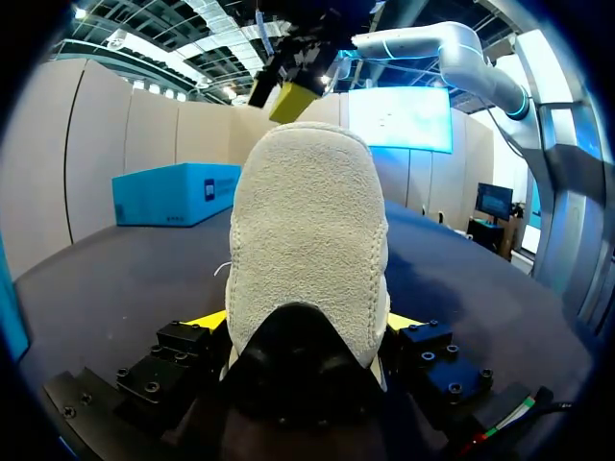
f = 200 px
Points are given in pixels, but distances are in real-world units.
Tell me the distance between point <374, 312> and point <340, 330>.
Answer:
0.6 inches.
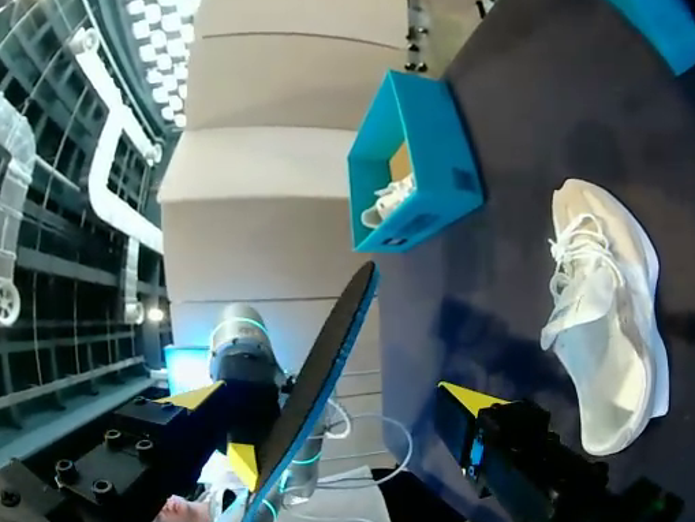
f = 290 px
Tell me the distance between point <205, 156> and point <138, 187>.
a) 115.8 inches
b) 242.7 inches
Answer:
b)
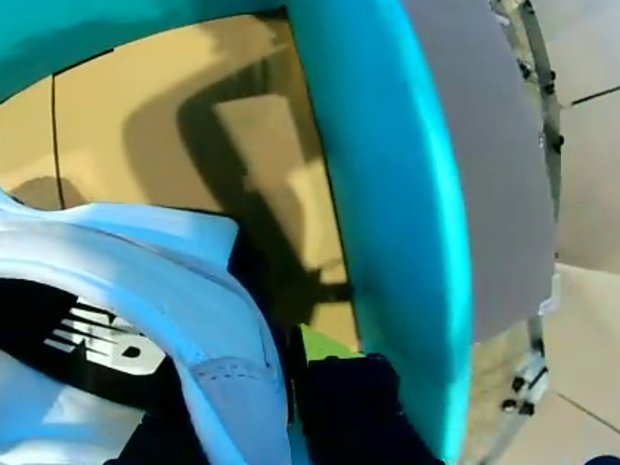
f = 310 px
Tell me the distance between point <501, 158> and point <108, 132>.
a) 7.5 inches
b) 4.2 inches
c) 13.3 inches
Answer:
c)
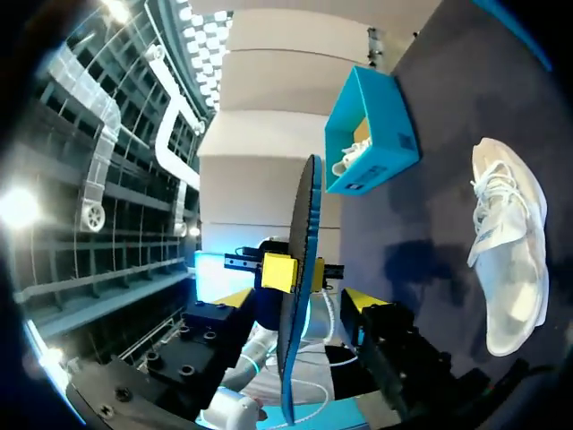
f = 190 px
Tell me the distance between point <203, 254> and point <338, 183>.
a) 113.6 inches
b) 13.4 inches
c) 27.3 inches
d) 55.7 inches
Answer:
d)
